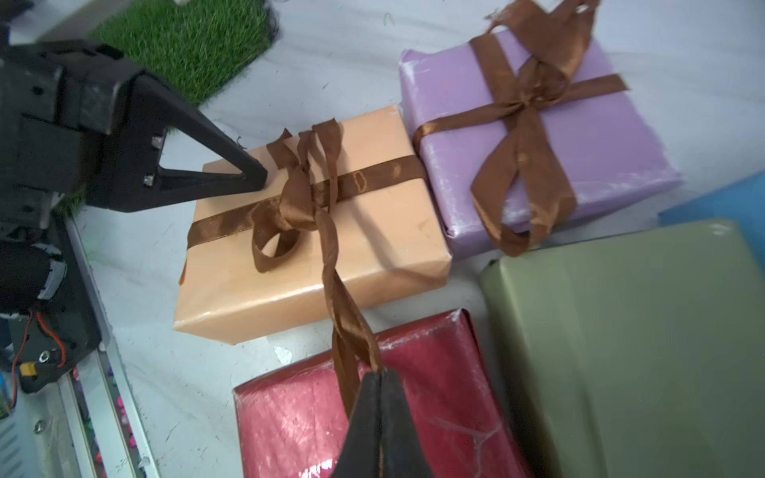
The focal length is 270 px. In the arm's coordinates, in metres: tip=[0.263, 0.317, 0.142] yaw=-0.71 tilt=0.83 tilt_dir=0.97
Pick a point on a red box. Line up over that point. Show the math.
Red box: pixel (434, 405)
Spot straight below the gripper: (390, 372)
Offset right in the image ~ 0.022 m
Offset up in the image ~ -0.013 m
Image right, in the arm's axes = (cos(yaw), sin(yaw)) = (cos(-0.71), sin(-0.71)) = (0.758, -0.652)
Image up, in the arm's axes = (-sin(yaw), cos(yaw)) = (0.652, 0.758)
Move = offset right * image right + offset up * image up = 0.022 * (0.758, -0.652) + (-0.013) * (0.652, 0.758) = (0.008, -0.024) m
Goal = tip + move = (0.263, 0.317) + (0.008, -0.024) = (0.271, 0.293) m
Length of the move = sqrt(0.008**2 + (-0.024)**2) = 0.025 m
Lined up to begin with (within 0.02 m)? 0.025 >= 0.02, so no
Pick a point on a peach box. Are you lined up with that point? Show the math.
Peach box: pixel (385, 248)
Spot straight below the gripper: (390, 372)
Offset right in the image ~ -0.002 m
Offset up in the image ~ 0.063 m
Image right, in the arm's axes = (cos(yaw), sin(yaw)) = (cos(-0.71), sin(-0.71)) = (0.758, -0.652)
Image up, in the arm's axes = (-sin(yaw), cos(yaw)) = (0.652, 0.758)
Move = offset right * image right + offset up * image up = -0.002 * (0.758, -0.652) + 0.063 * (0.652, 0.758) = (0.040, 0.049) m
Goal = tip + move = (0.263, 0.317) + (0.040, 0.049) = (0.303, 0.366) m
Length of the move = sqrt(0.040**2 + 0.049**2) = 0.063 m
Lined up (within 0.02 m)? 0.063 >= 0.02, so no
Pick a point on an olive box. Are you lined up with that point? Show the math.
Olive box: pixel (620, 331)
Spot straight below the gripper: (390, 372)
Offset right in the image ~ 0.122 m
Offset up in the image ~ 0.019 m
Image right, in the arm's axes = (cos(yaw), sin(yaw)) = (cos(-0.71), sin(-0.71)) = (0.758, -0.652)
Image up, in the arm's axes = (-sin(yaw), cos(yaw)) = (0.652, 0.758)
Move = offset right * image right + offset up * image up = 0.122 * (0.758, -0.652) + 0.019 * (0.652, 0.758) = (0.105, -0.065) m
Goal = tip + move = (0.263, 0.317) + (0.105, -0.065) = (0.368, 0.252) m
Length of the move = sqrt(0.105**2 + (-0.065)**2) = 0.123 m
Lined up (within 0.02 m)? 0.123 >= 0.02, so no
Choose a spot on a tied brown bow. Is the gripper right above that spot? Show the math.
Tied brown bow: pixel (526, 98)
Spot straight below the gripper: (390, 372)
Offset right in the image ~ 0.088 m
Offset up in the image ~ 0.147 m
Image right, in the arm's axes = (cos(yaw), sin(yaw)) = (cos(-0.71), sin(-0.71)) = (0.758, -0.652)
Image up, in the arm's axes = (-sin(yaw), cos(yaw)) = (0.652, 0.758)
Move = offset right * image right + offset up * image up = 0.088 * (0.758, -0.652) + 0.147 * (0.652, 0.758) = (0.163, 0.054) m
Goal = tip + move = (0.263, 0.317) + (0.163, 0.054) = (0.426, 0.371) m
Length of the move = sqrt(0.163**2 + 0.054**2) = 0.172 m
Lined up (within 0.02 m)? 0.172 >= 0.02, so no
